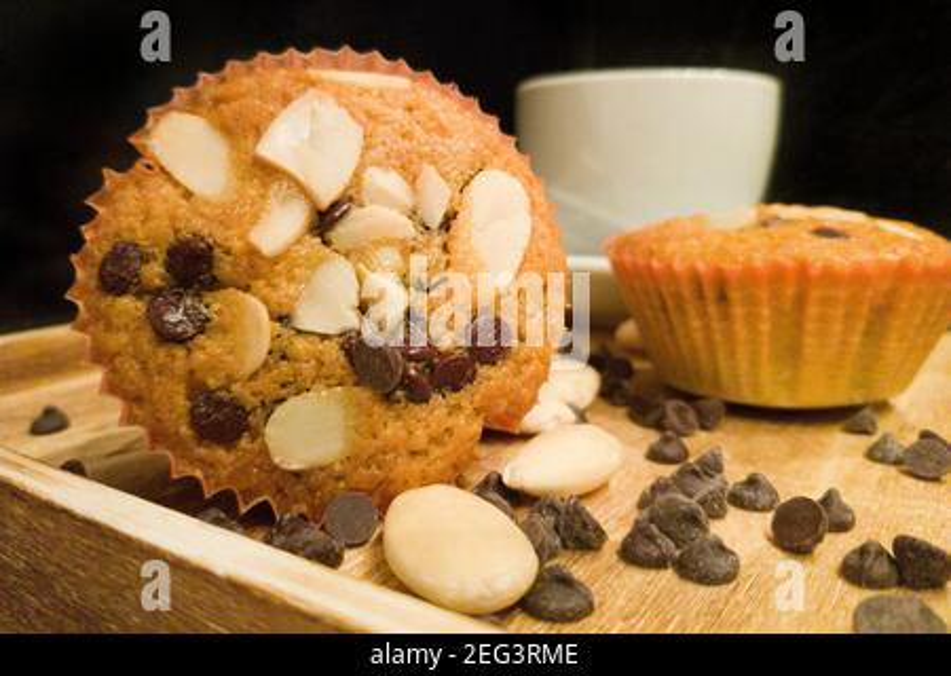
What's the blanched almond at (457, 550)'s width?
0.014 m
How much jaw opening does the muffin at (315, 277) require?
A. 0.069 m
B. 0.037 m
A
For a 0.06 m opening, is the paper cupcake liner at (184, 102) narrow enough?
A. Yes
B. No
B
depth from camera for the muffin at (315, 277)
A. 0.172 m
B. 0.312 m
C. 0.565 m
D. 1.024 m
A
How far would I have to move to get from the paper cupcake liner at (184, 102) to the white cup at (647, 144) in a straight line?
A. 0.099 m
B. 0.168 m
B
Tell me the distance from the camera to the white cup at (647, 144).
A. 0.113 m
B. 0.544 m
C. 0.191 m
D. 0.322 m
D
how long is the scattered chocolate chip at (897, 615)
0.011 m
